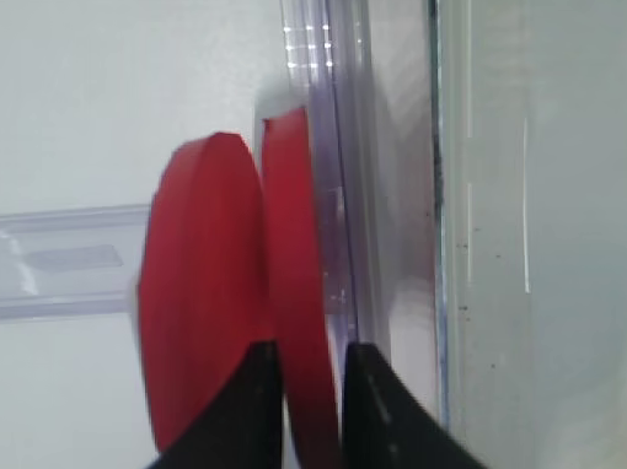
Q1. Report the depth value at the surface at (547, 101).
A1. 159 mm

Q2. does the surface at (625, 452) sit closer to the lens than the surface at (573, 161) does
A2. No

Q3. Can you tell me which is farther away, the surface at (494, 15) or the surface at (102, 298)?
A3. The surface at (102, 298)

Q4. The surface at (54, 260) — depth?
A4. 189 mm

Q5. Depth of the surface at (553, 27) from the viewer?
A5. 153 mm

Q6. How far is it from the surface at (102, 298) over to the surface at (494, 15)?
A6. 142 mm

